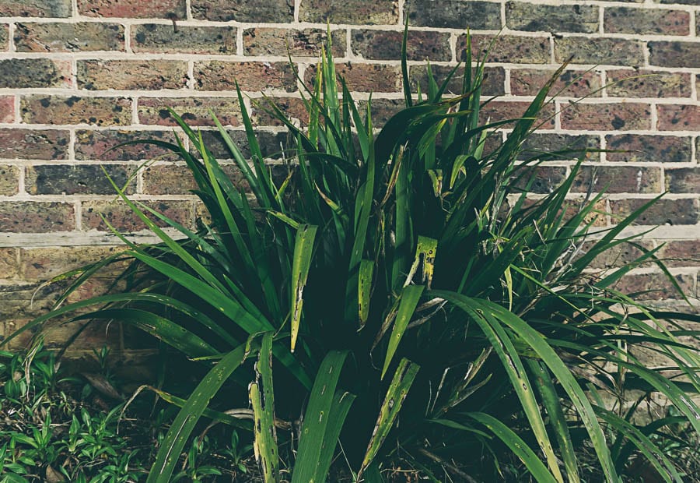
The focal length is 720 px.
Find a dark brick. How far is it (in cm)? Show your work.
Location: (75, 110)
Opposite edges: (20, 108), (131, 111)
Size in the image = sqrt((131 - 20)^2 + (111 - 108)^2) = 111 px
Real size ≈ 20.8 cm
Distance = focal length * real size / size in the image = 720 * 20.8 / 111 = 134.9 cm
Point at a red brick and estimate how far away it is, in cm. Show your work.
Location: (131, 75)
Opposite edges: (78, 75), (187, 74)
Size in the image = sqrt((187 - 78)^2 + (75 - 74)^2) = 109 px
Real size ≈ 20.6 cm
Distance = focal length * real size / size in the image = 720 * 20.6 / 109 = 136.1 cm
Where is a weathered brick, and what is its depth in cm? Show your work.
Location: (128, 216)
Opposite edges: (82, 216), (192, 212)
Size in the image = sqrt((192 - 82)^2 + (216 - 212)^2) = 110 px
Real size ≈ 20.8 cm
Distance = focal length * real size / size in the image = 720 * 20.8 / 110 = 136.1 cm
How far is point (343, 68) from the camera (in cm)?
141.7
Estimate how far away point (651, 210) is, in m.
1.464
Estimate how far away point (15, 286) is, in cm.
136.3
